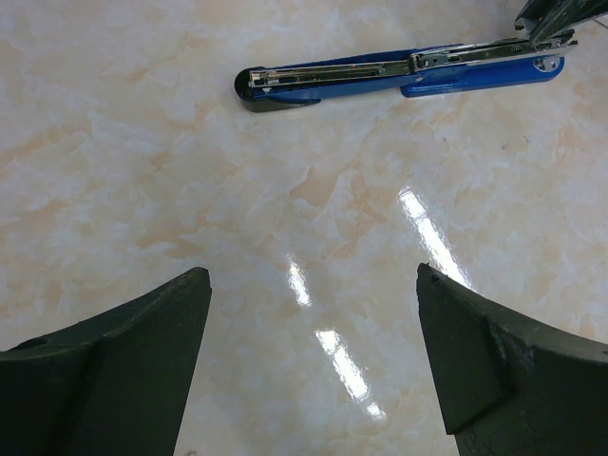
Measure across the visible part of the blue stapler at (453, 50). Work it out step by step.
Actual size ≈ 27.4 cm
Endpoints: (236, 77), (573, 36)
Apparent size = √((573 − 236)² + (77 − 36)²) = 339 px
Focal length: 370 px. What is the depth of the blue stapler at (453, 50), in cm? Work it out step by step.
Distance from the camera = focal length × actual size / apparent size = 370 × 27.4 / 339 = 29.9 cm
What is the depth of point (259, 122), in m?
0.301
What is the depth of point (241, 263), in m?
0.287
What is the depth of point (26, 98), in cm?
28.5
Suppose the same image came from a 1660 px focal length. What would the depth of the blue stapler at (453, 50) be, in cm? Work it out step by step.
Distance from the camera = focal length × actual size / apparent size = 1660 × 27.4 / 339 = 134.2 cm
